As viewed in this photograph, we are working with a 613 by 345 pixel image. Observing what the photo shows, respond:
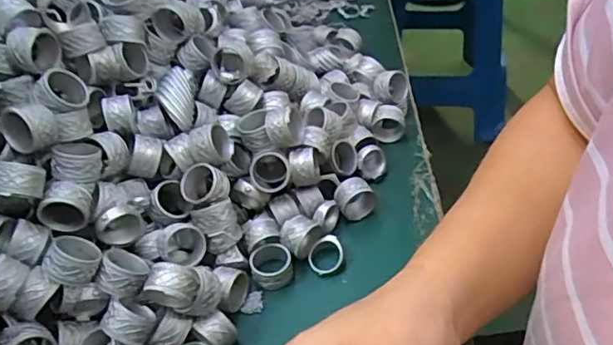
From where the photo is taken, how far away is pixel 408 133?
18.25 inches

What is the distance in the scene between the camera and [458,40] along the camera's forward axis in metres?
1.536

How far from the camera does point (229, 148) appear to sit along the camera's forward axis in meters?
0.387

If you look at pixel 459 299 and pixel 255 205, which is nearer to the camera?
pixel 459 299

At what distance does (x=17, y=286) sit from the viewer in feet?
1.019

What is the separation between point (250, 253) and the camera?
1.244 feet

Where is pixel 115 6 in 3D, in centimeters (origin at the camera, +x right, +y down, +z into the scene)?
(-12.7, -11.1, 39.2)

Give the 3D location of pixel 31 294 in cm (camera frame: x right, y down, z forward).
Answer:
(-14.9, 6.7, 31.3)

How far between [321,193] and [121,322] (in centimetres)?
16.1

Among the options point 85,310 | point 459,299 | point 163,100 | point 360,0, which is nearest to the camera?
point 459,299

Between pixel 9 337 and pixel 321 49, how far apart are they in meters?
0.345

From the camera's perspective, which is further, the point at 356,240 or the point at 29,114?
the point at 356,240

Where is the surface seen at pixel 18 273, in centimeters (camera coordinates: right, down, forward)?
(-15.5, 5.5, 31.4)

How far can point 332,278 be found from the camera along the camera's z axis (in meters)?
0.375

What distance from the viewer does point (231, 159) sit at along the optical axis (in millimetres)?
386

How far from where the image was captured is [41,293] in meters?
0.316

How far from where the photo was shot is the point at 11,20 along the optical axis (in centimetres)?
37.0

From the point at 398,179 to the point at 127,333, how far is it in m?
0.224

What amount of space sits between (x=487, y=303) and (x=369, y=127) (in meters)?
0.213

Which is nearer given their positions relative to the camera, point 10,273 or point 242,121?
point 10,273

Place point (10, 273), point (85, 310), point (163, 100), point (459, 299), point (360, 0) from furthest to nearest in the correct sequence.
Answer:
point (360, 0) > point (163, 100) > point (85, 310) > point (10, 273) > point (459, 299)

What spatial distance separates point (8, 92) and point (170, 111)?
93mm

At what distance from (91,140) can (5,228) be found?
2.80 inches
